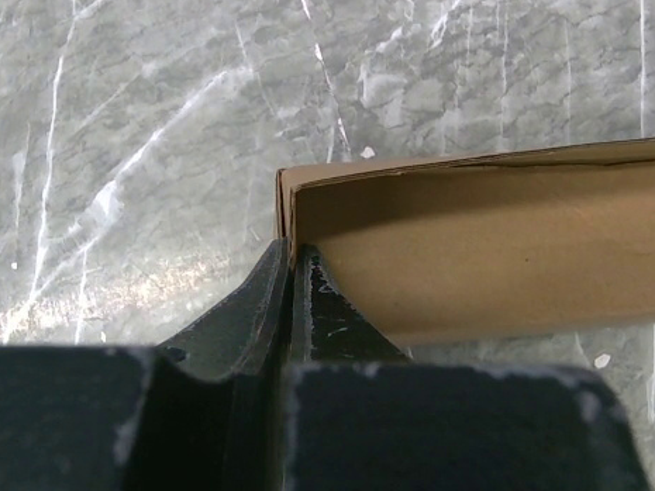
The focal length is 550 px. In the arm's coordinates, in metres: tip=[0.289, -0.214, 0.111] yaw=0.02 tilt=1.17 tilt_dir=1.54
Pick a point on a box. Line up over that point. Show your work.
Box: at (640, 230)
Where the gripper would land: (282, 292)
Gap right in the image ≈ 0.109 m
Gap up in the image ≈ 0.013 m
Image right, in the arm's axes = (cos(yaw), sin(yaw)) = (cos(0.02), sin(0.02)) = (1.000, 0.020)
Image up, in the arm's axes = (-sin(yaw), cos(yaw)) = (-0.020, 1.000)
Move = gap right × image right + gap up × image up = 0.109 × (1.000, 0.020) + 0.013 × (-0.020, 1.000) = (0.109, 0.015) m
Goal = tip + move = (0.289, -0.214) + (0.109, 0.015) = (0.398, -0.199) m
Distance to move = √(0.109² + 0.015²) = 0.110 m
Lined up before the move (within 0.02 m)? 0.110 ≥ 0.02, so no
